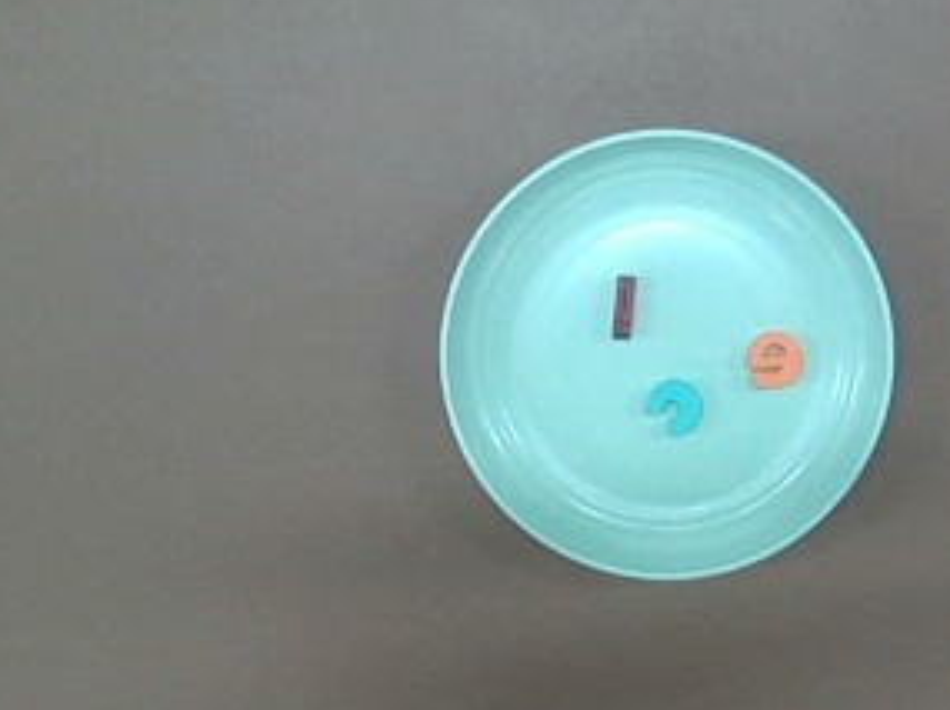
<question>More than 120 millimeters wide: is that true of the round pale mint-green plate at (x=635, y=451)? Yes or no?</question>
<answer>yes</answer>
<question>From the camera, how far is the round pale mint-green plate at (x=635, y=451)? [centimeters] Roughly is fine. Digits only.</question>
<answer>59</answer>
